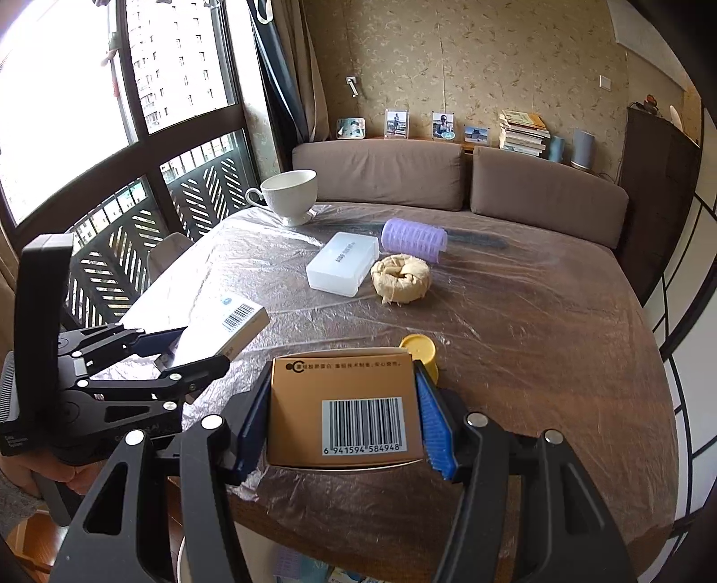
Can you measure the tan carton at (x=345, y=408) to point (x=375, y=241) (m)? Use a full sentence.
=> In the real scene, the tan carton at (x=345, y=408) and point (x=375, y=241) are separated by 0.239 m, point to point.
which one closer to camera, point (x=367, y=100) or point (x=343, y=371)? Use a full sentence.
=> Of point (x=367, y=100) and point (x=343, y=371), the camera is closer to point (x=343, y=371).
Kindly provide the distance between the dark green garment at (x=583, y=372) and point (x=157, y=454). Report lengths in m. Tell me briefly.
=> This photo doesn't show any dark green garment.
